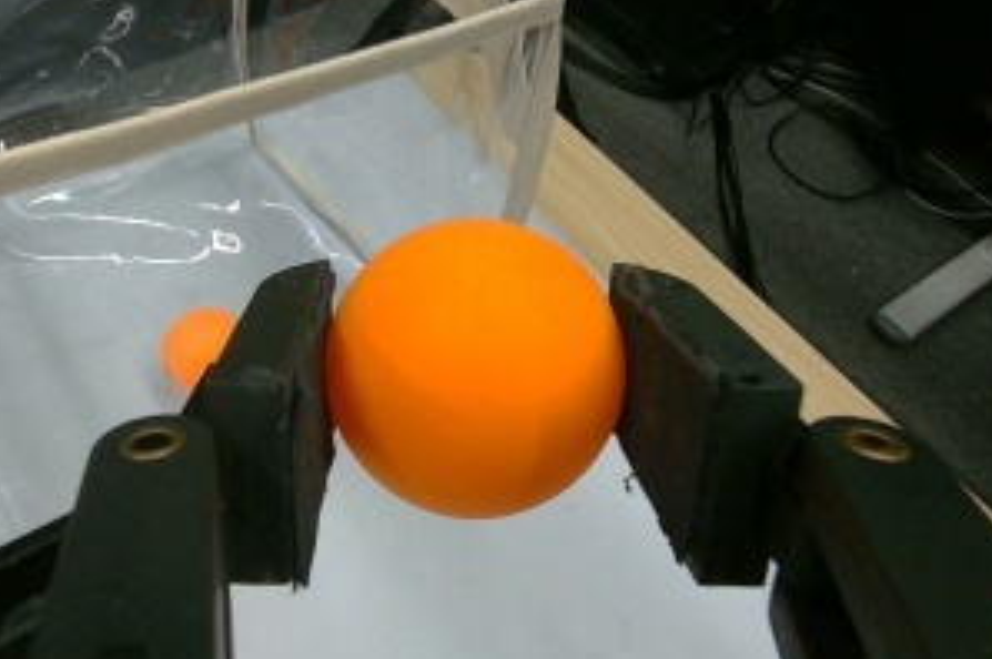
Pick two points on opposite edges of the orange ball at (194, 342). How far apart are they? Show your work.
Actual size: about 3.4 cm
Endpoints: (171, 370), (220, 311)
Size in pixels = sqrt((220 - 171)^2 + (370 - 311)^2) = 77 px
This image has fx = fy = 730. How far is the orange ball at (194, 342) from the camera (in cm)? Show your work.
Distance from the camera = focal length * actual size / size in pixels = 730 * 3.4 / 77 = 32.2 cm
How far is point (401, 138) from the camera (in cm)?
47.5
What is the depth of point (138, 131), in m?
0.155
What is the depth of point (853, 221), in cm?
141.9
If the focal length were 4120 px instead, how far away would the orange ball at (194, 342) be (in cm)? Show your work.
Distance from the camera = focal length * actual size / size in pixels = 4120 * 3.4 / 77 = 181.9 cm
